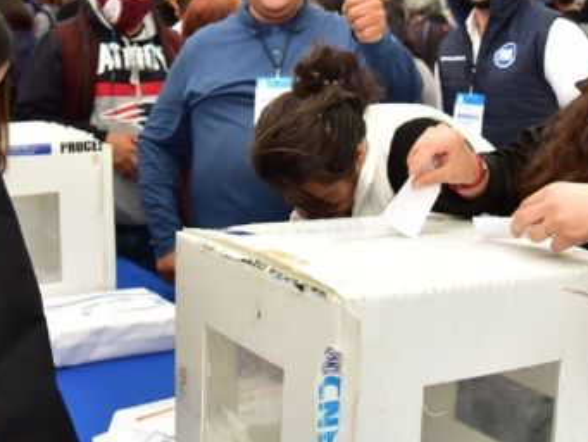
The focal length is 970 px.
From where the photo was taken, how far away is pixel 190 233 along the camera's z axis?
1049 mm

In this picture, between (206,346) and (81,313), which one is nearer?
(206,346)

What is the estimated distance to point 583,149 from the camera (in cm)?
124

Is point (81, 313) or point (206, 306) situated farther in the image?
point (81, 313)

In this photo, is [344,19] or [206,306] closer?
[206,306]

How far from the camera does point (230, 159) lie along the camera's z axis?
2125 millimetres

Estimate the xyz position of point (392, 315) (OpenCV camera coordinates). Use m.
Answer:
(0.08, 0.08, 0.80)

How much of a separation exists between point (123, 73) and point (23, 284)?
221 centimetres

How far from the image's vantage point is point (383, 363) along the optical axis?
0.80 metres

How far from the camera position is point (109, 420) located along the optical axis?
4.94 feet

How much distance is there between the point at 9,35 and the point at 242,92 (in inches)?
21.7

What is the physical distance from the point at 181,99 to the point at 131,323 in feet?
2.21

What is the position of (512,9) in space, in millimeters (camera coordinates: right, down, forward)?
(635, -613, 2774)

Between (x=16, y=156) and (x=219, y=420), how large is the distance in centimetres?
98

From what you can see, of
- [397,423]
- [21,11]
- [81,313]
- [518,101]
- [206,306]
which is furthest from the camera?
[21,11]

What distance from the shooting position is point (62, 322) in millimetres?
1756

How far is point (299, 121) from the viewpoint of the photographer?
139 centimetres

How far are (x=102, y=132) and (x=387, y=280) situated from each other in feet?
7.12

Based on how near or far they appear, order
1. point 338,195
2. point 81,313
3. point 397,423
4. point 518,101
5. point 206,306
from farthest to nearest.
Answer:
point 518,101 → point 81,313 → point 338,195 → point 206,306 → point 397,423

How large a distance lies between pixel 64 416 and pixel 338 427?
28cm

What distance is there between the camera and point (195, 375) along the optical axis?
1062mm

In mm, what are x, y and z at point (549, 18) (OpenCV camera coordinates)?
(726, -577, 2722)

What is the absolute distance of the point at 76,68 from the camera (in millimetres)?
2907
